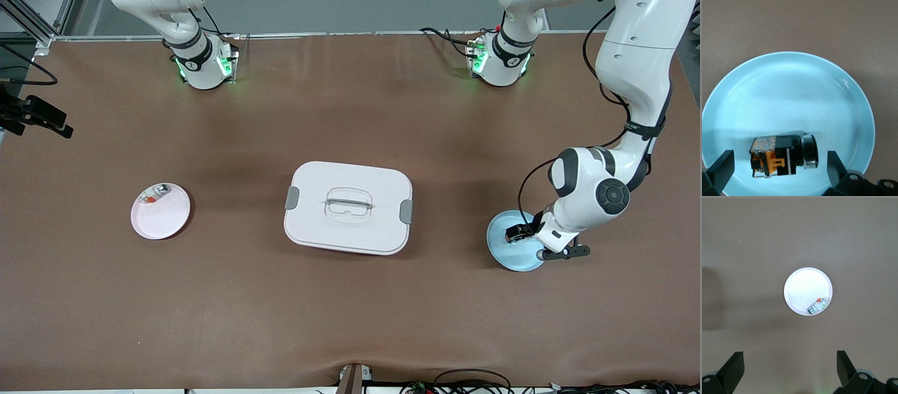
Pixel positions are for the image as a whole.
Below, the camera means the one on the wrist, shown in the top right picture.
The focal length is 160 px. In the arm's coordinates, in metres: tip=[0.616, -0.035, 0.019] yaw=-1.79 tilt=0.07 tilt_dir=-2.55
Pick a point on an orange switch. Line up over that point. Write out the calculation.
Orange switch: pixel (783, 155)
Going straight down, the gripper lands at: (780, 159)
Offset right in the image ≈ 0.003 m
Offset up in the image ≈ 0.011 m
Image right, in the arm's axes = (cos(yaw), sin(yaw)) = (cos(-1.79), sin(-1.79)) = (-0.217, -0.976)
Image up, in the arm's axes = (-sin(yaw), cos(yaw)) = (0.976, -0.217)
Move = offset right × image right + offset up × image up = 0.003 × (-0.217, -0.976) + 0.011 × (0.976, -0.217) = (0.010, -0.005) m
New position = tip + move = (0.616, -0.035) + (0.010, -0.005) = (0.626, -0.040) m
Distance to move = √(0.010² + (-0.005)²) = 0.011 m
Lined up to begin with (within 0.02 m)? 0.011 < 0.02, so yes
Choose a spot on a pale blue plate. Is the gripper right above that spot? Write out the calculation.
Pale blue plate: pixel (781, 81)
Going straight down, the gripper lands at: (780, 159)
Offset right in the image ≈ 0.003 m
Offset up in the image ≈ 0.080 m
Image right, in the arm's axes = (cos(yaw), sin(yaw)) = (cos(-1.79), sin(-1.79)) = (-0.217, -0.976)
Image up, in the arm's axes = (-sin(yaw), cos(yaw)) = (0.976, -0.217)
Move = offset right × image right + offset up × image up = 0.003 × (-0.217, -0.976) + 0.080 × (0.976, -0.217) = (0.077, -0.020) m
New position = tip + move = (0.616, -0.035) + (0.077, -0.020) = (0.693, -0.055) m
Distance to move = √(0.077² + (-0.020)²) = 0.080 m
Lined up (within 0.02 m)? 0.080 ≥ 0.02, so no
